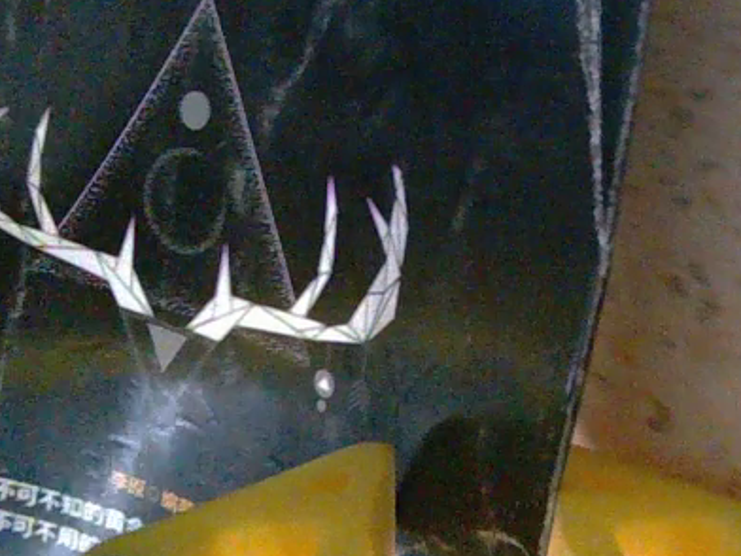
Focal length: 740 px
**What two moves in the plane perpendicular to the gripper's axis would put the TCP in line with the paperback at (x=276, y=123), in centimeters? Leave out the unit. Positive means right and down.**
-2.4, -3.9

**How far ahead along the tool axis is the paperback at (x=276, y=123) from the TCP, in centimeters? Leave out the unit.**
2.2

